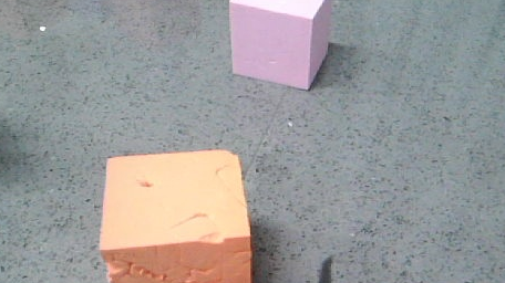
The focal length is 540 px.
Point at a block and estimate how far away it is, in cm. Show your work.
Location: (175, 233)
Opposite edges: (101, 243), (249, 231)
Apparent size = sqrt((249 - 101)^2 + (243 - 231)^2) = 148 px
Actual size ≈ 6.2 cm
Distance from the camera = focal length * actual size / apparent size = 540 * 6.2 / 148 = 22.6 cm
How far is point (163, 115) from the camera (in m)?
0.390
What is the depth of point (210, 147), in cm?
36.9
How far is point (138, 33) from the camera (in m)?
0.469
